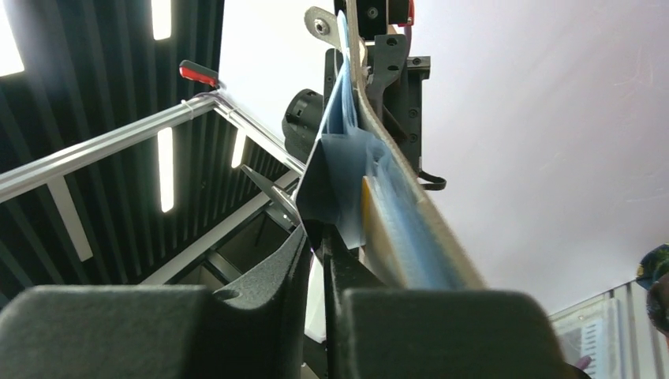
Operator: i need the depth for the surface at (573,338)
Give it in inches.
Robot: 22.7 inches
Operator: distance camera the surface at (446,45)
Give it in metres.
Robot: 0.526 metres
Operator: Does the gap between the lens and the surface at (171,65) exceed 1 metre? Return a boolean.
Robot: true
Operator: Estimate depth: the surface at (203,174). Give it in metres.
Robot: 3.537 metres
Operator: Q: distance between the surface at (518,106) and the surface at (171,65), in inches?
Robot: 94.6 inches
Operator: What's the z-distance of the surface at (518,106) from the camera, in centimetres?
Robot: 51.3 centimetres
